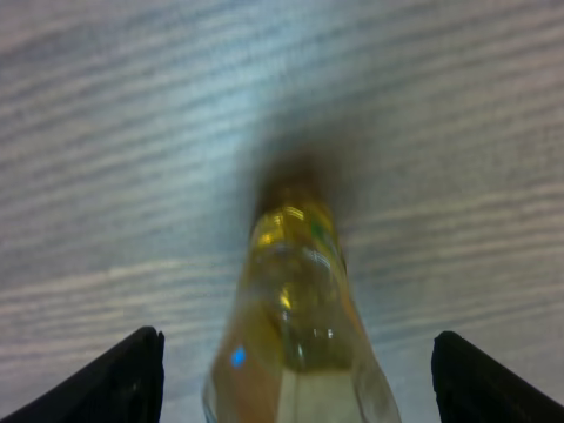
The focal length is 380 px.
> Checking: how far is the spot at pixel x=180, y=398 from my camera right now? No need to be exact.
around 23 cm
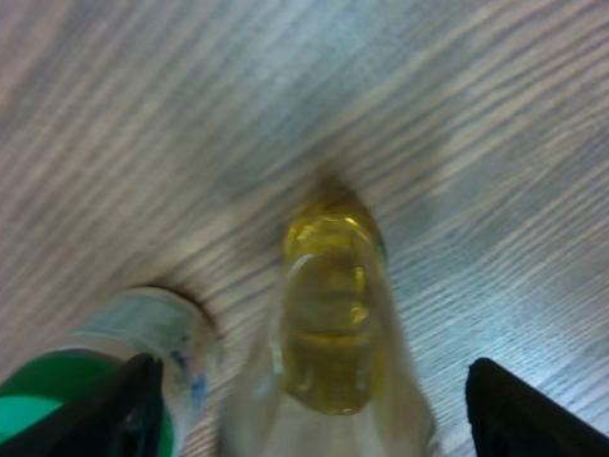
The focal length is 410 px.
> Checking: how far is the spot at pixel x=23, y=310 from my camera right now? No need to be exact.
around 22 cm
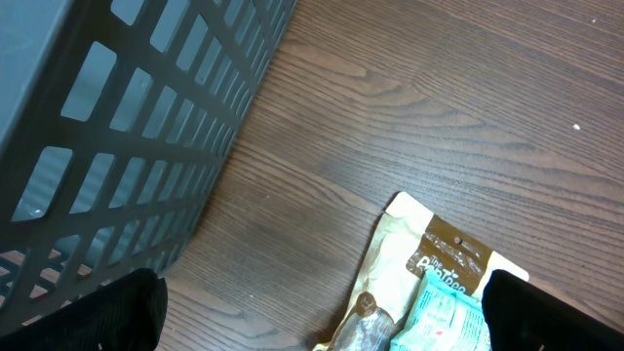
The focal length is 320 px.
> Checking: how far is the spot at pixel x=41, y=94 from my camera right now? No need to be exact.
around 9 cm
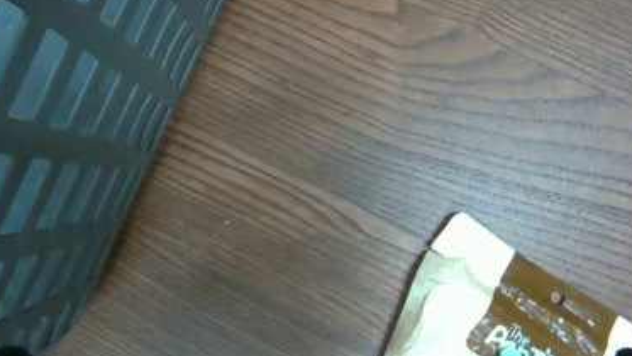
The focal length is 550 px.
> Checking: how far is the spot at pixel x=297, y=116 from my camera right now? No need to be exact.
around 33 cm
